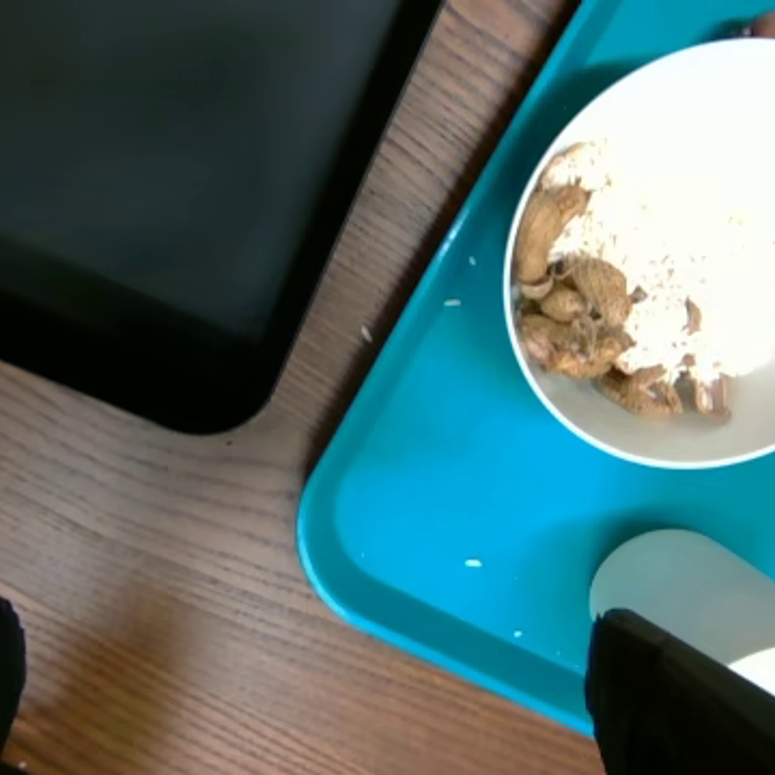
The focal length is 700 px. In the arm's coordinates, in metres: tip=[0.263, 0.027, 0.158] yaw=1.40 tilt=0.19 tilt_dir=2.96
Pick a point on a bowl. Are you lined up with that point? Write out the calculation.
Bowl: at (758, 119)
Going straight down, the gripper lands at: (304, 362)
Error right in the image ≈ 0.131 m
Error up in the image ≈ 0.082 m
Image right, in the arm's axes = (cos(yaw), sin(yaw)) = (cos(1.40), sin(1.40)) = (0.170, 0.985)
Image up, in the arm's axes = (-sin(yaw), cos(yaw)) = (-0.985, 0.170)
Move = error right · image right + error up · image up = 0.131 · (0.170, 0.985) + 0.082 · (-0.985, 0.170) = (-0.059, 0.143) m
Target = tip + move = (0.263, 0.027) + (-0.059, 0.143) = (0.204, 0.170) m
Distance to move = √((-0.059)² + 0.143²) = 0.155 m
Lined up (within 0.02 m)? 0.155 ≥ 0.02, so no
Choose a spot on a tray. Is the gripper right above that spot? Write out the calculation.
Tray: at (470, 509)
Going straight down, the gripper lands at: (304, 362)
Error right in the image ≈ 0.064 m
Error up in the image ≈ -0.056 m
Image right, in the arm's axes = (cos(yaw), sin(yaw)) = (cos(1.40), sin(1.40)) = (0.170, 0.985)
Image up, in the arm's axes = (-sin(yaw), cos(yaw)) = (-0.985, 0.170)
Move = error right · image right + error up · image up = 0.064 · (0.170, 0.985) + (-0.056) · (-0.985, 0.170) = (0.066, 0.054) m
Target = tip + move = (0.263, 0.027) + (0.066, 0.054) = (0.329, 0.081) m
Distance to move = √(0.066² + 0.054²) = 0.085 m
Lined up (within 0.02 m)? 0.085 ≥ 0.02, so no
